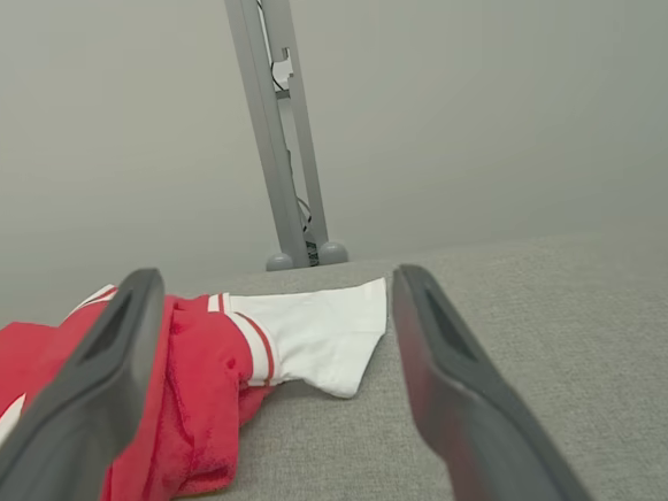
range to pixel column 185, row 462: 9.8 in.
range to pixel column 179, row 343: 11.3 in.
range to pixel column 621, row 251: 16.5 in.
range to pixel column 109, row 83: 24.9 in.
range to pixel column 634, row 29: 24.7 in.
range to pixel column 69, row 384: 3.0 in.
